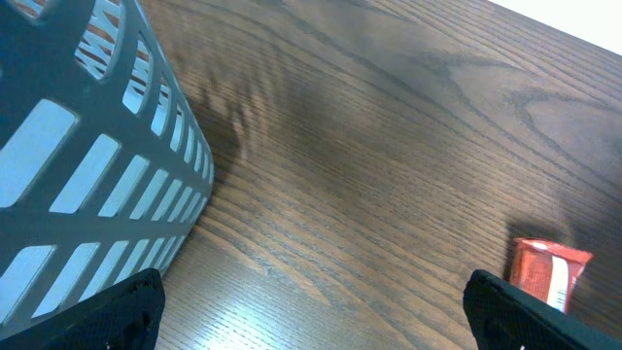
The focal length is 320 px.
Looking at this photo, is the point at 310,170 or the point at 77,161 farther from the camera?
the point at 310,170

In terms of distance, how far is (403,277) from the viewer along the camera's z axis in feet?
0.888

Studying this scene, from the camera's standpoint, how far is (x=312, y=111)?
29.6cm

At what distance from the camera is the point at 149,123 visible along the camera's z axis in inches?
5.10

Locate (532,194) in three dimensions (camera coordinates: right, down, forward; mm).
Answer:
(204, 18, 291)

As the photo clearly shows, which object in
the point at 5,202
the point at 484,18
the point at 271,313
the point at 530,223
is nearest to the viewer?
the point at 5,202

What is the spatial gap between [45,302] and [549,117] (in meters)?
0.397

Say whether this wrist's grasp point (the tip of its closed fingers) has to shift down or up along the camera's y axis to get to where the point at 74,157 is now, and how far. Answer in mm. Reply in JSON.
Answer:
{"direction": "up", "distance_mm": 39}

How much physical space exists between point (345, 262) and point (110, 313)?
0.214 meters

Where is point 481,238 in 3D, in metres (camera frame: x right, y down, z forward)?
(0.151, 0.056, 0.281)

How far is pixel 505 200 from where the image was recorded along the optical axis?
0.289 metres

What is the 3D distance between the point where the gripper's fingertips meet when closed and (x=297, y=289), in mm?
179

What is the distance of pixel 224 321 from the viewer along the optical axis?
25.5cm

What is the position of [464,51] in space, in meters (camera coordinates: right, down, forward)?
(0.154, -0.127, 0.319)

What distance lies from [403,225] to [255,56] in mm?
210

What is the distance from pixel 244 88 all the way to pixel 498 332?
10.68 inches

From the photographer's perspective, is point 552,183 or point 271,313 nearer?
point 271,313

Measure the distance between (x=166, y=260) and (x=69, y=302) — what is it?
0.361 ft

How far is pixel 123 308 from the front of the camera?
0.080 m

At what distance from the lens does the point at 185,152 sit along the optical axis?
17.9 centimetres

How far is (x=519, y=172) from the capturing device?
0.968 feet

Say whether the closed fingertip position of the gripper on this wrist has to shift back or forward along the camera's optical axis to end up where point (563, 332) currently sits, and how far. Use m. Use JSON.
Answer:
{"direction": "back", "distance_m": 0.035}

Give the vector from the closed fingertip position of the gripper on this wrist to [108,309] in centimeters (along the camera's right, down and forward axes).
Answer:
(-4.7, -0.2, -2.2)

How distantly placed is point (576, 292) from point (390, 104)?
0.776ft

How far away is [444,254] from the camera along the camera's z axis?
0.277 m

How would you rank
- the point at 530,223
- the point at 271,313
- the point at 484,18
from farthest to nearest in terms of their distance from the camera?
the point at 484,18 > the point at 530,223 > the point at 271,313
